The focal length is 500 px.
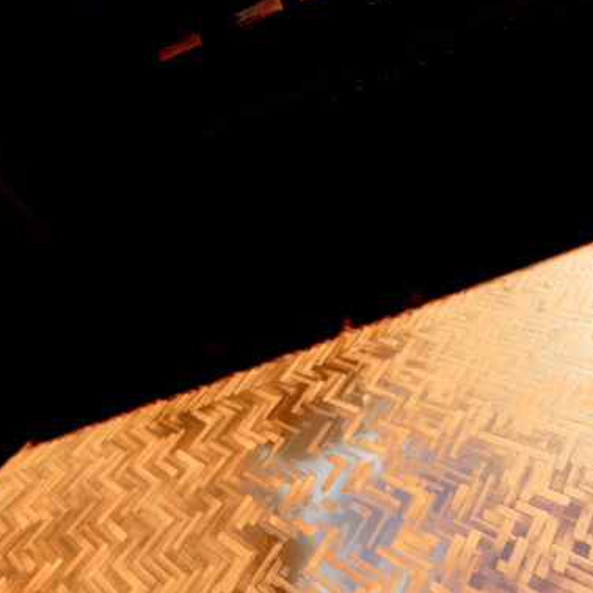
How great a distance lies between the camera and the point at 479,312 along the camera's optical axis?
4.93m

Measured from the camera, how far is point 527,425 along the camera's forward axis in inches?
153

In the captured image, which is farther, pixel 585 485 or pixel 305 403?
pixel 305 403

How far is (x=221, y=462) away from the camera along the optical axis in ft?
15.7

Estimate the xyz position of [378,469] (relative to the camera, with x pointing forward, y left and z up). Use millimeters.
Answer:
(4095, -696, -1459)

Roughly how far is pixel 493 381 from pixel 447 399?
43 cm

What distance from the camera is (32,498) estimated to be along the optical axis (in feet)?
17.6

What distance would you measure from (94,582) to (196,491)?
109 centimetres

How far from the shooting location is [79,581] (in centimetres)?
440

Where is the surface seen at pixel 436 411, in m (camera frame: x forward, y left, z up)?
(4.29, -1.24, -1.02)

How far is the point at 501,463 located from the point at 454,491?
43cm

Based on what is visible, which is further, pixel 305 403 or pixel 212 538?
pixel 305 403

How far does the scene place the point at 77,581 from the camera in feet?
14.5

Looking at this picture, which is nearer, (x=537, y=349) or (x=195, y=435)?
(x=537, y=349)

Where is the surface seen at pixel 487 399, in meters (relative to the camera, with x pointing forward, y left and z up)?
(4.19, -1.65, -0.90)

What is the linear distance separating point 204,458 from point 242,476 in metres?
0.51

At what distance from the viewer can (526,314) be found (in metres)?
4.70

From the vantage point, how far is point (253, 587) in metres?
3.77

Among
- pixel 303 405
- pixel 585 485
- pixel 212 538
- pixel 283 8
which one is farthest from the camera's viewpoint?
pixel 283 8

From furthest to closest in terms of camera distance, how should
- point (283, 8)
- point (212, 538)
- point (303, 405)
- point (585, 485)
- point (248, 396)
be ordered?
point (283, 8)
point (248, 396)
point (303, 405)
point (212, 538)
point (585, 485)

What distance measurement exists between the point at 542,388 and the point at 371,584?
82.3 inches

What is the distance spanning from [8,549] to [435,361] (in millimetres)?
4529

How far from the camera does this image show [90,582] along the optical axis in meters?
4.35
